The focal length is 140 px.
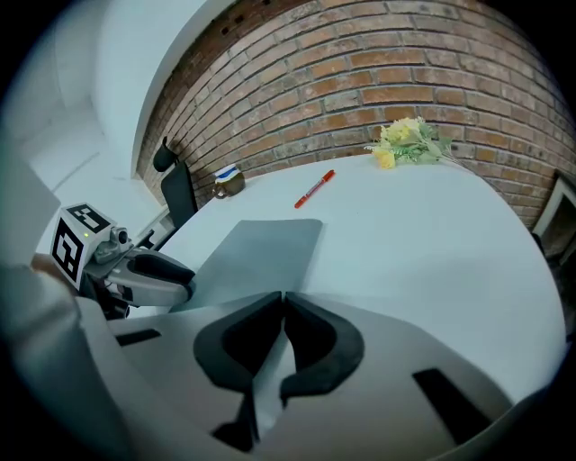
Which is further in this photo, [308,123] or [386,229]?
[308,123]

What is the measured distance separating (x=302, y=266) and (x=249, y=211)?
0.661ft

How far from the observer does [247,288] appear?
143 mm

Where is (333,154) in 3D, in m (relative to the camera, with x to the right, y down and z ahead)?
(0.178, -0.270, 0.455)

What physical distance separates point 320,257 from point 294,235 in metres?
0.053

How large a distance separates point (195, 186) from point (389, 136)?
3.988 feet

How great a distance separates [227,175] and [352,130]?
1.431ft

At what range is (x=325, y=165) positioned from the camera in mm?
354

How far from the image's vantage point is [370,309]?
9.1cm

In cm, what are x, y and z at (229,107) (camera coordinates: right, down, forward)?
(-24.5, -52.0, 45.3)

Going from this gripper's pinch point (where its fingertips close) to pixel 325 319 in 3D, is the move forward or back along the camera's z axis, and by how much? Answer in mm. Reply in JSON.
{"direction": "back", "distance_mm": 43}

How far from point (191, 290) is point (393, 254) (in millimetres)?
246

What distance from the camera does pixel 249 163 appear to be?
0.627m

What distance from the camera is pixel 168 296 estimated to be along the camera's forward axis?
4.57 inches

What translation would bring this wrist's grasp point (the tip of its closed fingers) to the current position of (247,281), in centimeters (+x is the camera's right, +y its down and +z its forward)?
(-3.8, 1.2, 4.7)

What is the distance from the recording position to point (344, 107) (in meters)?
0.331

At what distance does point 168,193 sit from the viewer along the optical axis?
840mm

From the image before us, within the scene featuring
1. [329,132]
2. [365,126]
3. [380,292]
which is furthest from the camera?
[329,132]

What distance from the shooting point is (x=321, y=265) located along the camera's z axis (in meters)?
0.138

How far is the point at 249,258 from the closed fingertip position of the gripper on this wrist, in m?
0.087

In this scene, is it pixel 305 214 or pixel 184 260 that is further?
pixel 184 260

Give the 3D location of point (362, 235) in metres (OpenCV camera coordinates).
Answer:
(0.089, 0.010, 0.145)

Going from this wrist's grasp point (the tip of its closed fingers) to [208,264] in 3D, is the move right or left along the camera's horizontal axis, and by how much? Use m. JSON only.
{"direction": "left", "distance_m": 0.120}

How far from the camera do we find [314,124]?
40.7cm

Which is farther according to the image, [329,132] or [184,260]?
[329,132]

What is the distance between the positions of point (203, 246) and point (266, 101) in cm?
53.7

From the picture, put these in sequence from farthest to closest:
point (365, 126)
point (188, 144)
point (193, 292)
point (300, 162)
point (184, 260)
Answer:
1. point (188, 144)
2. point (300, 162)
3. point (365, 126)
4. point (184, 260)
5. point (193, 292)
